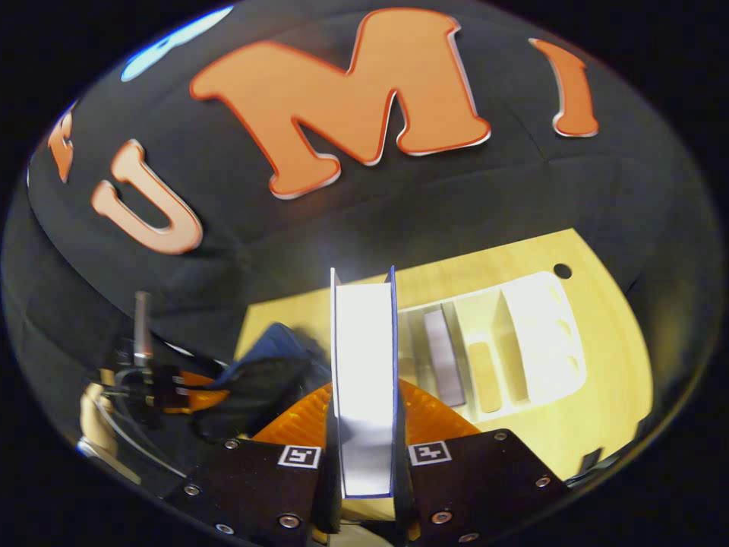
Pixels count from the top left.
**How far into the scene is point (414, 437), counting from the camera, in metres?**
0.075 m.

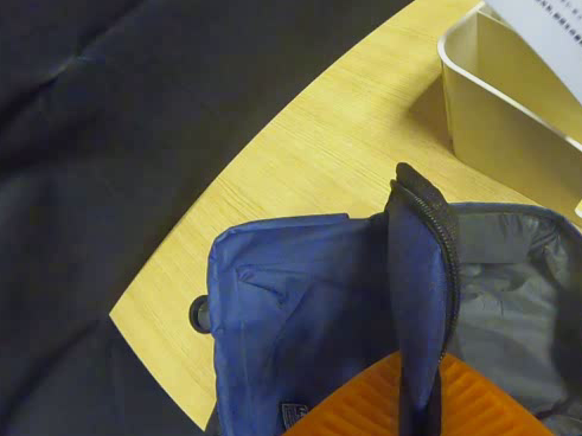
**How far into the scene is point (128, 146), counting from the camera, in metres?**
0.389 m.

